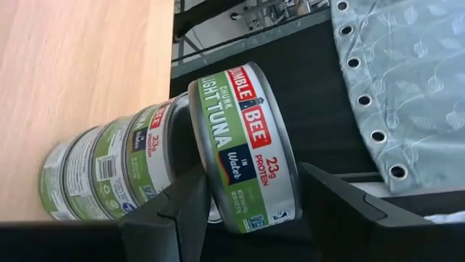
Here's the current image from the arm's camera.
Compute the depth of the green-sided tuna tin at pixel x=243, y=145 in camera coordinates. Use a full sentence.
The green-sided tuna tin at pixel x=243, y=145 appears at a camera distance of 3.6 inches.
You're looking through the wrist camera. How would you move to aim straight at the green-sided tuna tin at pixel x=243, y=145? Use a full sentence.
Lining the jaws up with the green-sided tuna tin at pixel x=243, y=145 requires a translation of 0.3 inches to the left and 0.8 inches up.
